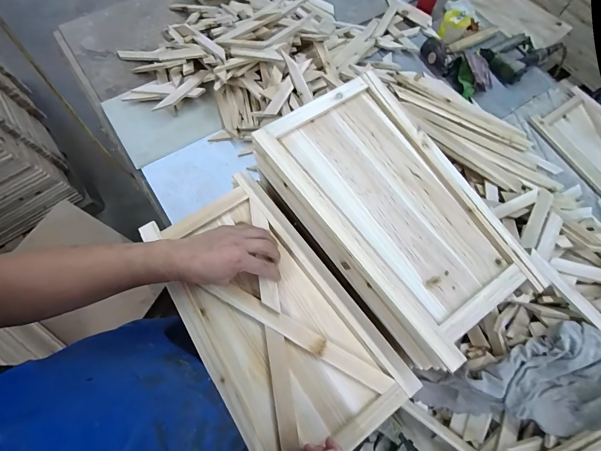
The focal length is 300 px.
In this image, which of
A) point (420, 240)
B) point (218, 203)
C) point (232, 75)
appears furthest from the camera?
point (232, 75)

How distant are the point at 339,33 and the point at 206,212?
0.726 metres

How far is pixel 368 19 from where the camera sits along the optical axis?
38.27 inches

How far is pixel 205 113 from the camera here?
860 mm

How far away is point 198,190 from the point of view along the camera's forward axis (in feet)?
2.608

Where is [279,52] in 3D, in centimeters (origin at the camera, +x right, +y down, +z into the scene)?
(-5.1, -42.0, 73.5)

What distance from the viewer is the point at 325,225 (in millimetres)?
484

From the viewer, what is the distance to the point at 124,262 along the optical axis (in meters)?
0.388

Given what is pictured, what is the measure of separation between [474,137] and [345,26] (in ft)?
1.706

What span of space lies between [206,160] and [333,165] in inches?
17.78

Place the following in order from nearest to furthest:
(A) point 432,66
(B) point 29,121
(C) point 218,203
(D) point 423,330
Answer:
(D) point 423,330
(C) point 218,203
(A) point 432,66
(B) point 29,121

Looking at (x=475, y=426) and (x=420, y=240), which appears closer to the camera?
(x=420, y=240)

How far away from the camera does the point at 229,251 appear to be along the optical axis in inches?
16.73

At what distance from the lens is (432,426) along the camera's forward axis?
1.986 ft

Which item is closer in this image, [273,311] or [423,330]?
[423,330]

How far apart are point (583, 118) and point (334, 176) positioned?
0.901 metres

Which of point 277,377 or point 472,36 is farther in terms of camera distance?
point 472,36

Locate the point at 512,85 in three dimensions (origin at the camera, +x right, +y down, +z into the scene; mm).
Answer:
(645, -426, 922)

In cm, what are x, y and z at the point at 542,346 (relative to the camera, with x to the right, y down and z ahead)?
(44.3, 22.1, 55.4)

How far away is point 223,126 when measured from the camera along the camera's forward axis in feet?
2.746

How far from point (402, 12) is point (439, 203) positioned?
81.0 centimetres

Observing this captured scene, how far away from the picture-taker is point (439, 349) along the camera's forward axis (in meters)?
0.406

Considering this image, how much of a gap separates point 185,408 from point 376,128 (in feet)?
1.614
